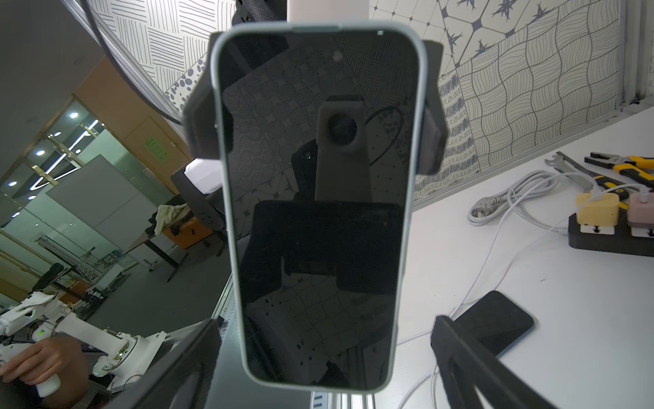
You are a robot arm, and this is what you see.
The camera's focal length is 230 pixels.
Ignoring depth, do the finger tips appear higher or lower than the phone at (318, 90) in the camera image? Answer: Lower.
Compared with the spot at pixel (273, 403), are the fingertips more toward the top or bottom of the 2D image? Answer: Top.
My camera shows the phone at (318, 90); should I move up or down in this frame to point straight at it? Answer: Up.
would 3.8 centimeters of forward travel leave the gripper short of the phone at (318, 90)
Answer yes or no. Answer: No.
